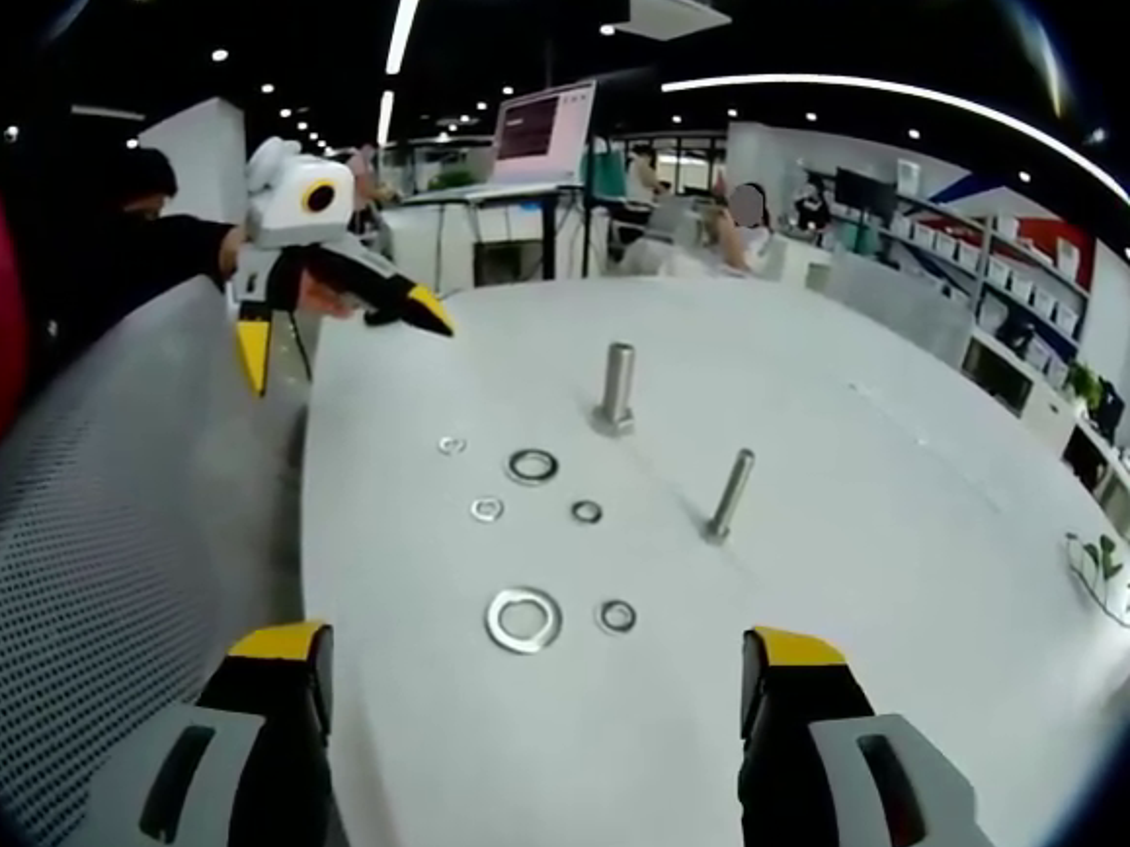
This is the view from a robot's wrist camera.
Let me know the depth of the washer near [520, 594]. (Unit: cm) Digits only.
Answer: 19.5
Do you know how wide the washer near [520, 594] is? (Unit: cm) Digits only.
Answer: 3.5
